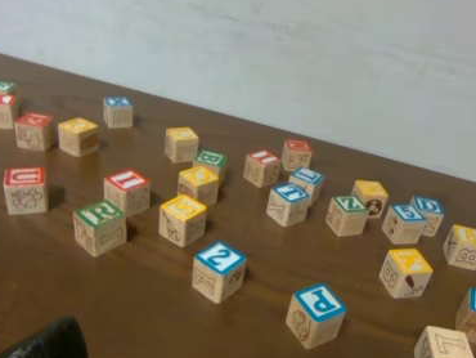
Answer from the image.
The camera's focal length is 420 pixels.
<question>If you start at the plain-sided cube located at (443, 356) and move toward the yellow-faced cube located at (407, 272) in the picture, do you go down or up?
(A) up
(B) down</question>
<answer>A</answer>
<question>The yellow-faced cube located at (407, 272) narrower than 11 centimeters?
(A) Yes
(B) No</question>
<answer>A</answer>
